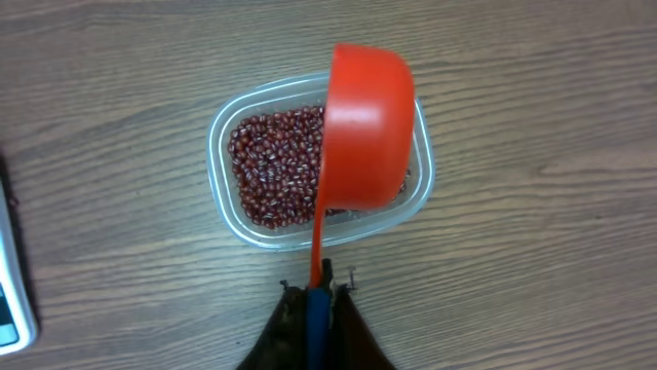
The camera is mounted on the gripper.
<question>What is the full left/right, up/down, forward/back move of the jaws toward the white scale located at <16, 317> (mm)? Format: JSON Use signs: + is left and up and forward.</question>
<answer>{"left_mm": 247, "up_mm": -135, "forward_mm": 122}</answer>
